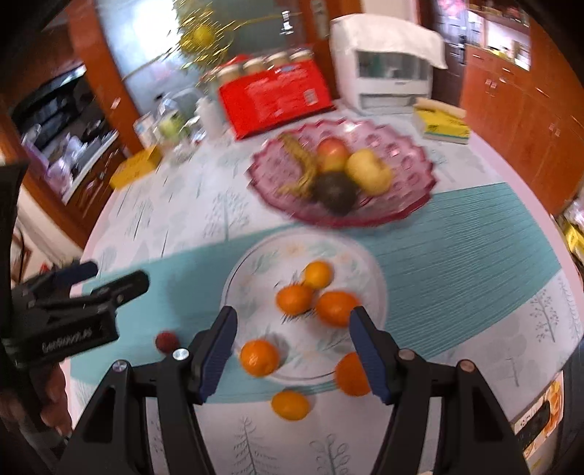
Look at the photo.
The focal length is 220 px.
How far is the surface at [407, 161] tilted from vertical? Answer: 46°.
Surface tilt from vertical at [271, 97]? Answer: 20°.
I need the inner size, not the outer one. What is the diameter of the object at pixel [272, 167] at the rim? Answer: 26 centimetres.
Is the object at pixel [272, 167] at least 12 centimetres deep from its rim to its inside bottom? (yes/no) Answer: No.
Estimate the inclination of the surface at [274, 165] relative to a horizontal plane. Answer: 46°.
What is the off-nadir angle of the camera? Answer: 38°.
